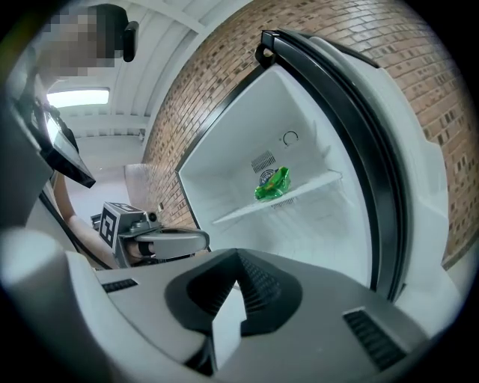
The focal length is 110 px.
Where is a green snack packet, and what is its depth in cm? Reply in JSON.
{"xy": [271, 183], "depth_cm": 23.2}
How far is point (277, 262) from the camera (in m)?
0.072
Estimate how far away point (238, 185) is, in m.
0.454
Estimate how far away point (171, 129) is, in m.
0.946
